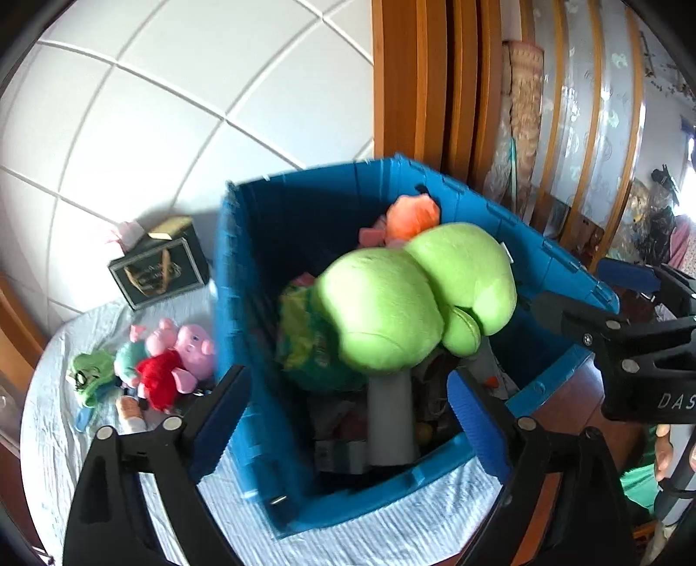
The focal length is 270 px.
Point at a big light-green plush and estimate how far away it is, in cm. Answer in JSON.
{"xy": [373, 293], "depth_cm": 22.8}
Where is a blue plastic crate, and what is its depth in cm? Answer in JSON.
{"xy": [283, 227], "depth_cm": 57.2}
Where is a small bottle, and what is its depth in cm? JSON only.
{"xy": [134, 423], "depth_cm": 34.9}
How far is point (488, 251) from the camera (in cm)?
24.5
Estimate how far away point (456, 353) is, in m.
0.262
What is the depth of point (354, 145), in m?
0.769
